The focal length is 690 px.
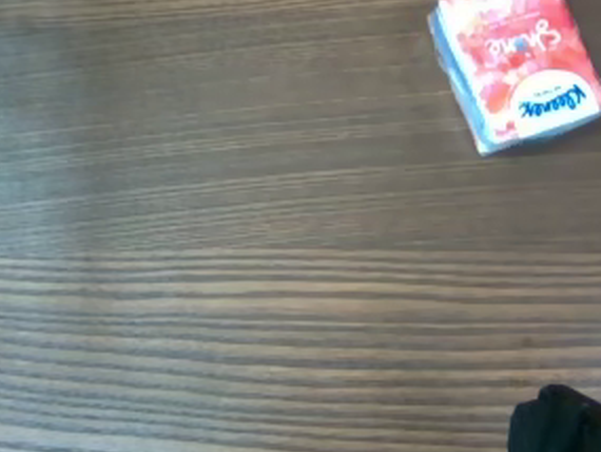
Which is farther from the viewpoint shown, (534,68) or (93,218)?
(93,218)

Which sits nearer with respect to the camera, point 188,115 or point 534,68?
point 534,68

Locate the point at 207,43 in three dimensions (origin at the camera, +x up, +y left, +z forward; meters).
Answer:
(0.093, 0.048, 0.341)

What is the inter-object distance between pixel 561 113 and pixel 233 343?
0.180 metres

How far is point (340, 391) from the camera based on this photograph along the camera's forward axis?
0.327 meters

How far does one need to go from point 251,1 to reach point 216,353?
17.6cm

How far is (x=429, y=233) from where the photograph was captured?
0.333 metres

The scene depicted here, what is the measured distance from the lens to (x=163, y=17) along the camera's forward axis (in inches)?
13.44

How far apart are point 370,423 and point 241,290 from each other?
0.084 meters

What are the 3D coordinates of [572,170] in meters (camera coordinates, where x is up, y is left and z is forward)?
(0.027, -0.124, 0.336)

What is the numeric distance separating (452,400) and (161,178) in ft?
0.559

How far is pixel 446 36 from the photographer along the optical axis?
316mm

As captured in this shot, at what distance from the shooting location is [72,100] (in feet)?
1.108

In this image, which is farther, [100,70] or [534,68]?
[100,70]

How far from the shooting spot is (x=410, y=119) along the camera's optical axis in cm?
33.8

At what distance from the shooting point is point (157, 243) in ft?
1.089

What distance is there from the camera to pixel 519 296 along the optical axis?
0.331 metres

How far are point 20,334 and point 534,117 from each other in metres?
0.261

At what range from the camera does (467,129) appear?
33.7cm

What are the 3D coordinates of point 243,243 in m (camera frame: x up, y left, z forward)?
(-0.008, 0.028, 0.332)

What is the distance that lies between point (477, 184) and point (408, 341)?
8.0 centimetres
